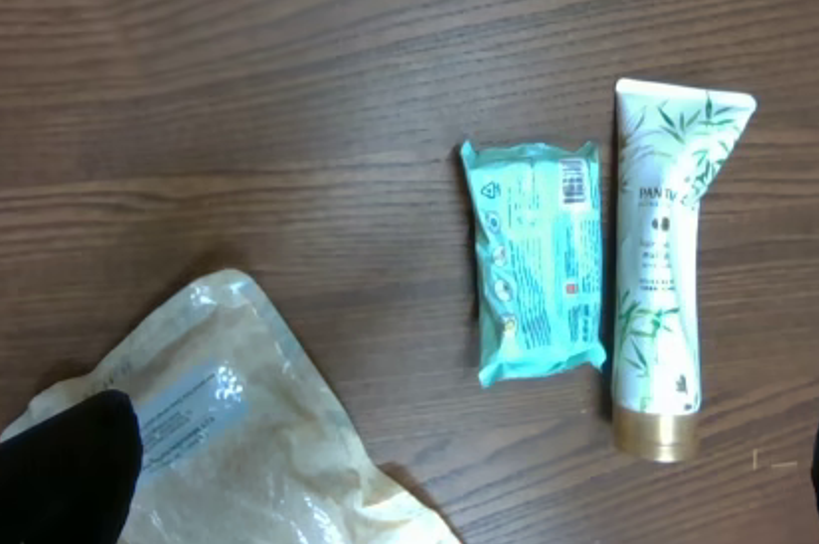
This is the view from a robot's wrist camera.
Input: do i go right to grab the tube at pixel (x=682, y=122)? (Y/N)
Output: Y
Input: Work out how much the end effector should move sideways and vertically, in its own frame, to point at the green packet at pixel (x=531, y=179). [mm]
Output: Go 35 millimeters to the right and 70 millimeters down.
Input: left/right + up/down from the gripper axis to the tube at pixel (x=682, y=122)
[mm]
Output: In the gripper frame, pointing the fingers straight at the tube at pixel (x=682, y=122) calls for a shift of 120 millimeters to the right and 47 millimeters down.
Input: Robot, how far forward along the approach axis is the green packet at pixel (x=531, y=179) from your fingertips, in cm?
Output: The green packet at pixel (x=531, y=179): 24.5 centimeters.
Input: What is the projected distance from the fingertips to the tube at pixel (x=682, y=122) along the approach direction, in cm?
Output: It's 27.2 centimeters.
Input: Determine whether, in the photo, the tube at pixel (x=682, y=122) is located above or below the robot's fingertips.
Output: In the photo, the tube at pixel (x=682, y=122) is above the robot's fingertips.
